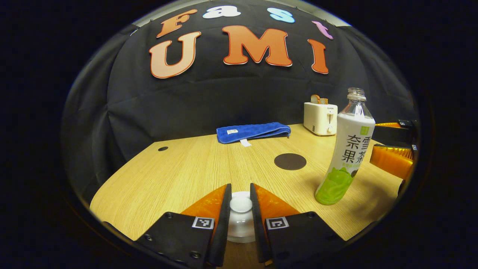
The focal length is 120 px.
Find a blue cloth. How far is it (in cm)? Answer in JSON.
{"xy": [253, 131], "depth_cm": 57.8}
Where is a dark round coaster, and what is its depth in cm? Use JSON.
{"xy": [289, 161], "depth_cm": 32.7}
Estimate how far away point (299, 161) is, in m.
0.317
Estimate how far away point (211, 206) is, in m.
0.092
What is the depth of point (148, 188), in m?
0.224
